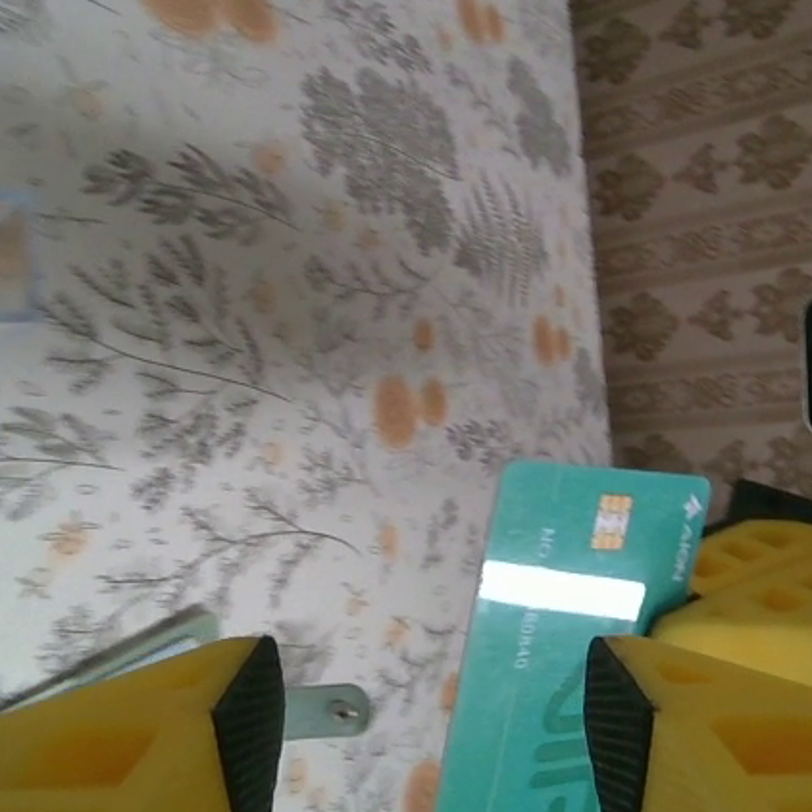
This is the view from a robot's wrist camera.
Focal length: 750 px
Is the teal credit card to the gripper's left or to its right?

Right.

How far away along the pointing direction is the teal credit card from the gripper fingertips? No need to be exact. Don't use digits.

Five centimetres.

